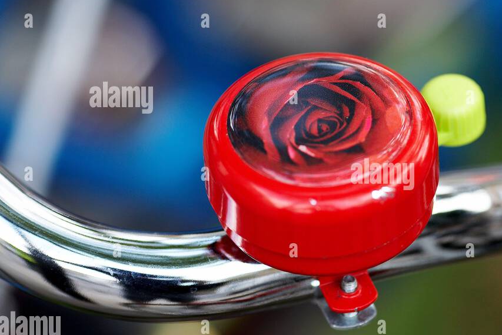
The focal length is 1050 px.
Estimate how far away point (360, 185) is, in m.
0.238
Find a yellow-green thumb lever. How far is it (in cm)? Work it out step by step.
Position in the image: (456, 108)
Edges: (444, 75), (467, 142)
Span in pixels = sqrt((467 - 444)^2 + (142 - 75)^2) = 71 px
Physical span ≈ 2.0 cm
Distance = focal length * physical span / span in pixels = 1050 * 2.0 / 71 = 29.6 cm
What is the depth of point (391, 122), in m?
0.247
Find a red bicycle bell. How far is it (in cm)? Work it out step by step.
Position in the image: (323, 168)
Edges: (271, 62), (376, 294)
Span in pixels = sqrt((376 - 271)^2 + (294 - 62)^2) = 255 px
Physical span ≈ 5.9 cm
Distance = focal length * physical span / span in pixels = 1050 * 5.9 / 255 = 24.3 cm
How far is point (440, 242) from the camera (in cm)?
28.2
